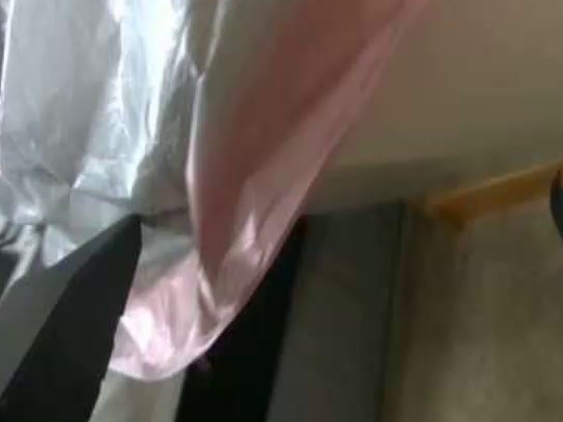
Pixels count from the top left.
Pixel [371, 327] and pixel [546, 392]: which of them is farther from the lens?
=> pixel [371, 327]
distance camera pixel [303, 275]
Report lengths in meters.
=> 0.722 m
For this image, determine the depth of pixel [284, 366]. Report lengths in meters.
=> 0.682 m
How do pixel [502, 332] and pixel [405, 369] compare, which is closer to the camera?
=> pixel [502, 332]
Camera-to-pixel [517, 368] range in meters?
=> 0.561 m
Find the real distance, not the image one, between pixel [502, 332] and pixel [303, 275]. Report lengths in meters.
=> 0.265 m
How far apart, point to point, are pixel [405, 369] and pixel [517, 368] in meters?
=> 0.195 m
